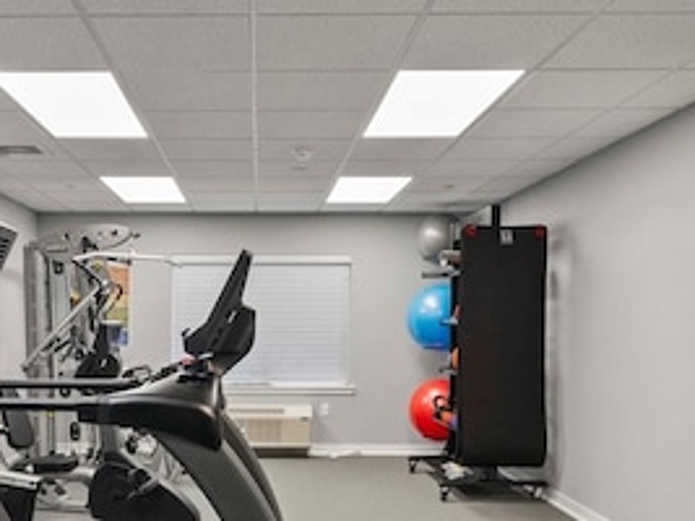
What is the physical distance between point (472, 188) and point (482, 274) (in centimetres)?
93

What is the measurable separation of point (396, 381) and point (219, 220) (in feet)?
7.79

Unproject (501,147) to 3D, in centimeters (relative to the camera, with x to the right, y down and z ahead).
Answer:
(89, -65, 474)

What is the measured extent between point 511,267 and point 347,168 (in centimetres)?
144

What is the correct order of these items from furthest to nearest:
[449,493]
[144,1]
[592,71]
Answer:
[449,493], [592,71], [144,1]

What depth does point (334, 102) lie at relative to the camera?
3635mm

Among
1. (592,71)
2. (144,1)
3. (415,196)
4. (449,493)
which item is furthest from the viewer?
(415,196)

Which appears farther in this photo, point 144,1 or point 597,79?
point 597,79

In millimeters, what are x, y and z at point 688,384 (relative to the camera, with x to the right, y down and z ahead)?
(1686, 670, 3868)

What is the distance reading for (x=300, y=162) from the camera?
16.0ft

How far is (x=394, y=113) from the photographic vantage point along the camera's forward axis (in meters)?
3.91

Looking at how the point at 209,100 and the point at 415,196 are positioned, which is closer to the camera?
the point at 209,100

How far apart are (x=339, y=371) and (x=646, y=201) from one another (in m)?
3.43

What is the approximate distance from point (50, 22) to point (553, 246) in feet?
13.4

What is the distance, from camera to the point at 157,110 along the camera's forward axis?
362cm

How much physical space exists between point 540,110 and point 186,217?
3.88m

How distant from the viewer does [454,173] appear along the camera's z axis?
5440 mm

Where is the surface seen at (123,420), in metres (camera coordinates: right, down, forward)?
(-0.63, 0.45, 1.84)

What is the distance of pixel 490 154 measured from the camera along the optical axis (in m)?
4.91

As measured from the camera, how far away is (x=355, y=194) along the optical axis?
6102 millimetres

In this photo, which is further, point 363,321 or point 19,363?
point 363,321

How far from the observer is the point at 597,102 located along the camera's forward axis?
3.91 m

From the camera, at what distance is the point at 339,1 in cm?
258
